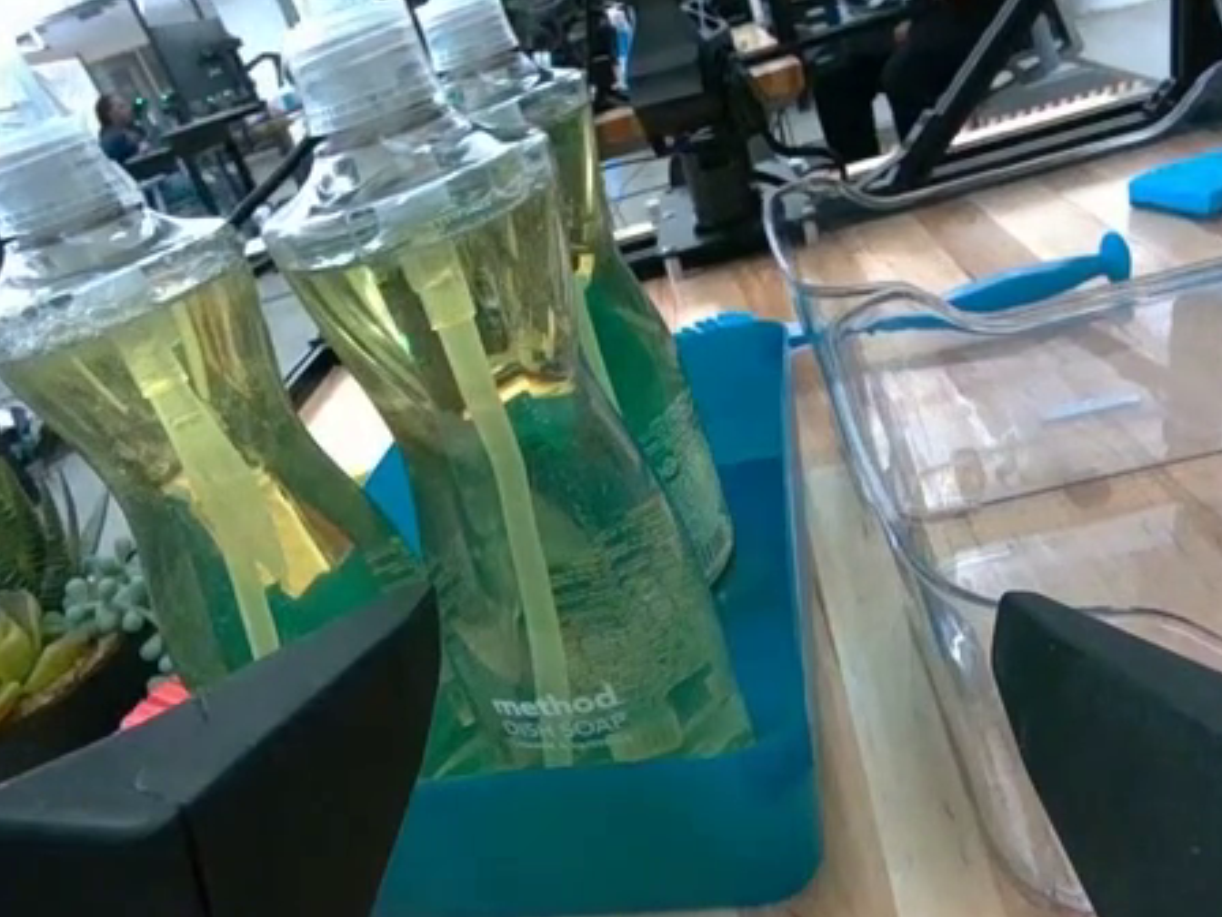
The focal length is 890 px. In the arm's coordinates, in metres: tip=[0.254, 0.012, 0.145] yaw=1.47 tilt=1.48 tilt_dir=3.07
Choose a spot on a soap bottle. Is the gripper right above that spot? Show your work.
Soap bottle: pixel (415, 238)
Going straight down, the gripper lands: below the image
Offset right in the image: about -0.044 m
Offset up in the image: about 0.080 m
Image right, in the arm's axes = (cos(yaw), sin(yaw)) = (cos(1.47), sin(1.47)) = (0.101, 0.995)
Image up, in the arm's axes = (-sin(yaw), cos(yaw)) = (-0.995, 0.101)
Move = offset right * image right + offset up * image up = -0.044 * (0.101, 0.995) + 0.080 * (-0.995, 0.101) = (-0.084, -0.036) m
New position = tip + move = (0.254, 0.012) + (-0.084, -0.036) = (0.170, -0.024) m
Length of the move = sqrt((-0.084)^2 + (-0.036)^2) = 0.091 m
Lined up (within 0.02 m)? 0.091 >= 0.02, so no
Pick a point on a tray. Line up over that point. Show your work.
Tray: pixel (658, 833)
Going straight down, the gripper lands: below the image
Offset right in the image: about -0.044 m
Offset up in the image: about 0.078 m
Image right, in the arm's axes = (cos(yaw), sin(yaw)) = (cos(1.47), sin(1.47)) = (0.101, 0.995)
Image up, in the arm's axes = (-sin(yaw), cos(yaw)) = (-0.995, 0.101)
Move = offset right * image right + offset up * image up = -0.044 * (0.101, 0.995) + 0.078 * (-0.995, 0.101) = (-0.082, -0.036) m
New position = tip + move = (0.254, 0.012) + (-0.082, -0.036) = (0.172, -0.024) m
Length of the move = sqrt((-0.082)^2 + (-0.036)^2) = 0.090 m
Already lined up (within 0.02 m)? 0.090 >= 0.02, so no
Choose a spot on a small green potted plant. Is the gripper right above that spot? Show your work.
Small green potted plant: pixel (15, 623)
Going straight down, the gripper lands: below the image
Offset right in the image: about -0.284 m
Offset up in the image: about 0.187 m
Image right, in the arm's axes = (cos(yaw), sin(yaw)) = (cos(1.47), sin(1.47)) = (0.101, 0.995)
Image up, in the arm's axes = (-sin(yaw), cos(yaw)) = (-0.995, 0.101)
Move = offset right * image right + offset up * image up = -0.284 * (0.101, 0.995) + 0.187 * (-0.995, 0.101) = (-0.215, -0.264) m
New position = tip + move = (0.254, 0.012) + (-0.215, -0.264) = (0.039, -0.252) m
Length of the move = sqrt((-0.215)^2 + (-0.264)^2) = 0.340 m
Lined up (within 0.02 m)? 0.340 >= 0.02, so no
